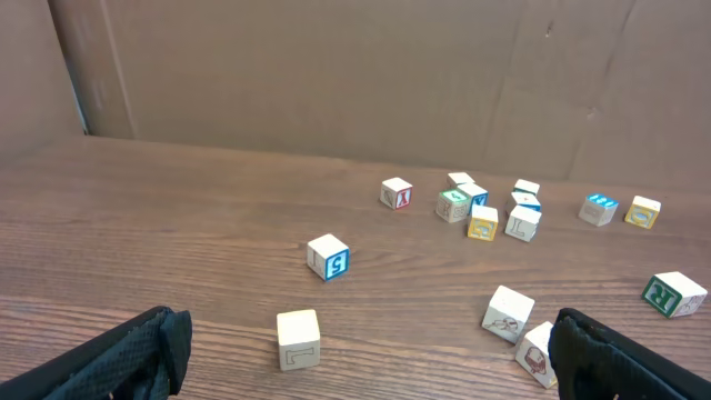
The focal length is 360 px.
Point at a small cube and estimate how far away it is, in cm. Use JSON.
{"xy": [509, 309], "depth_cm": 29.8}
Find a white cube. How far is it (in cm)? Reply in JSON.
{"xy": [524, 218], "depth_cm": 43.2}
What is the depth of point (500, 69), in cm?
54.6
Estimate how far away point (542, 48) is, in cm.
52.4
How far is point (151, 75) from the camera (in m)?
0.635
